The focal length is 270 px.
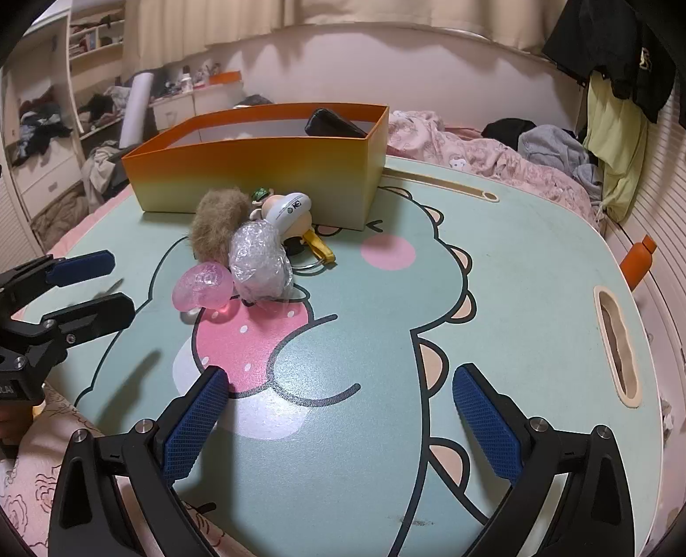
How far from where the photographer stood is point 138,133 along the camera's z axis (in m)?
1.12

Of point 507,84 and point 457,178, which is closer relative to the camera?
point 457,178

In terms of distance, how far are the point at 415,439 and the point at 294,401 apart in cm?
5.4

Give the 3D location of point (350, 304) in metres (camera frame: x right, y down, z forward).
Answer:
(0.004, 0.014, 0.146)

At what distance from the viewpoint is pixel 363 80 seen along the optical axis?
111.5 cm

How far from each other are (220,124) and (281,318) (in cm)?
27.2

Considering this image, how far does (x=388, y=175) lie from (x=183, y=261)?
0.668 ft

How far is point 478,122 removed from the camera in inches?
41.39

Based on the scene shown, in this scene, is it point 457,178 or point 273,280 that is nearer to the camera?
point 273,280

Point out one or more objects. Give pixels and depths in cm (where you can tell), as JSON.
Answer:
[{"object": "pink translucent heart", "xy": [203, 285], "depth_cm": 13.4}, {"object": "orange open box", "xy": [260, 175], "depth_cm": 17.1}, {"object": "table", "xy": [516, 263], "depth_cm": 17.0}, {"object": "orange bottle", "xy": [639, 259]}, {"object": "yellow-tagged key ring", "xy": [316, 251]}, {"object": "brown fluffy ball", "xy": [216, 224], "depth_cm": 14.5}]

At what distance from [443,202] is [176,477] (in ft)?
0.83

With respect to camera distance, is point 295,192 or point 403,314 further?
point 295,192

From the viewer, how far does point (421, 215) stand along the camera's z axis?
207mm

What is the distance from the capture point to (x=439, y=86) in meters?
1.01

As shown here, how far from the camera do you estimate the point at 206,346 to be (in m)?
0.13

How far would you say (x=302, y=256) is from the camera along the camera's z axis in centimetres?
17.3

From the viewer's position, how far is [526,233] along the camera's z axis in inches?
7.75

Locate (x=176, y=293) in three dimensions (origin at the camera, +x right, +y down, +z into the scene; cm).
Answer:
(-9.6, 0.8, 13.5)
